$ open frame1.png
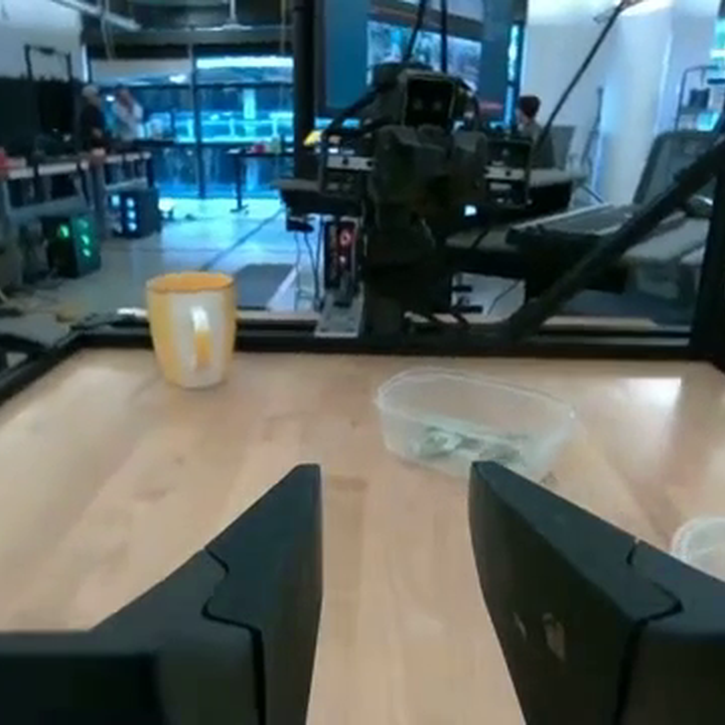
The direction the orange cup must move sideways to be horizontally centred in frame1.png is right.
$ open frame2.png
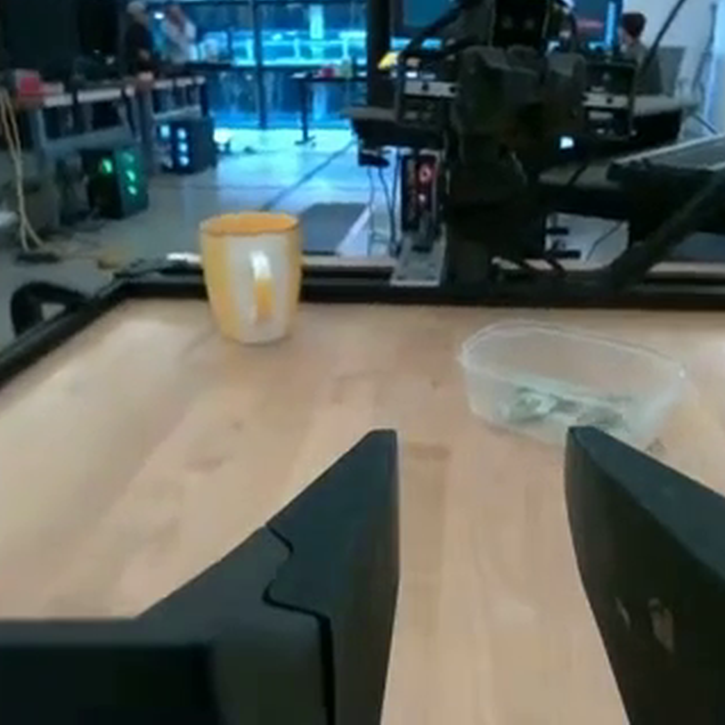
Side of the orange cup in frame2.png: left.
